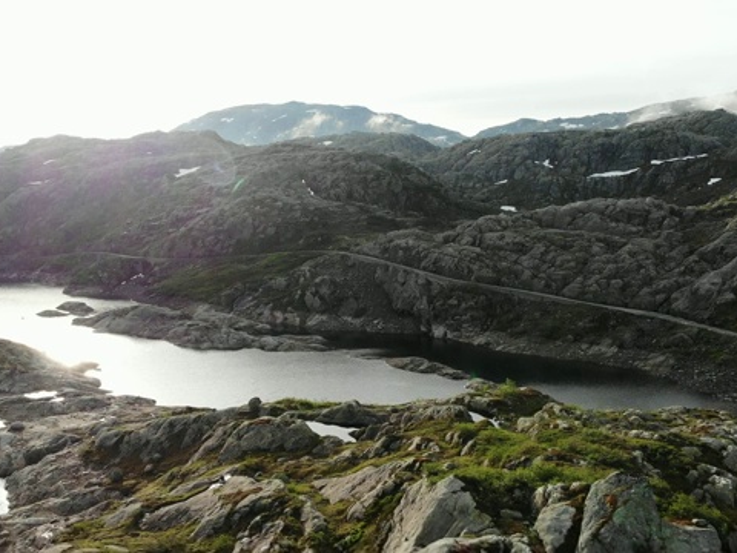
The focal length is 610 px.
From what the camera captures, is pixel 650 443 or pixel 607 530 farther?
pixel 650 443

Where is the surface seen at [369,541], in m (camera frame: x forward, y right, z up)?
(30.74, 0.04, -13.51)

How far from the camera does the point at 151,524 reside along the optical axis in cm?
4156

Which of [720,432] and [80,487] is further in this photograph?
[80,487]

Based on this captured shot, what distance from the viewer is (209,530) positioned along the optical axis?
3694cm

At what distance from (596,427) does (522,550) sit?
2390 cm

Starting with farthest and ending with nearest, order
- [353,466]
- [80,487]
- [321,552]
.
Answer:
[80,487] → [353,466] → [321,552]

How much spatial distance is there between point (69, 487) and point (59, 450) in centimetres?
1115

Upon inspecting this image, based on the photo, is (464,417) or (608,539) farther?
(464,417)

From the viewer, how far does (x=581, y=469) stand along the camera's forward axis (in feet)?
106

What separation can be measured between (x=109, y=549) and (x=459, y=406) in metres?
30.5

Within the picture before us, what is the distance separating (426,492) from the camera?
3002cm

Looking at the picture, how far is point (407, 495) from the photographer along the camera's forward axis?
31.3m

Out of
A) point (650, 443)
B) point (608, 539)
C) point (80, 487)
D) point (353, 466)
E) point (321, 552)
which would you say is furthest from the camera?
point (80, 487)

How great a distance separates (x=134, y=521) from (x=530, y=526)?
28863mm

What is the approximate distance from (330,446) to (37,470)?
117ft

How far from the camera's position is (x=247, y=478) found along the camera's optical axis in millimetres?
44270

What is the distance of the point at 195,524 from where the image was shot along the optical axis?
38.9 meters

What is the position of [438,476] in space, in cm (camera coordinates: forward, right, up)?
(3069, 353, -1019)

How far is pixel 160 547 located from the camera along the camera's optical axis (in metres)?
36.2

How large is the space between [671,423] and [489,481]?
34464 mm

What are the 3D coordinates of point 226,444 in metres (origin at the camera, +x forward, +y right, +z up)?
(54.59, -12.85, -15.30)

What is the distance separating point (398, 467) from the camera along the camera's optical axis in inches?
1445
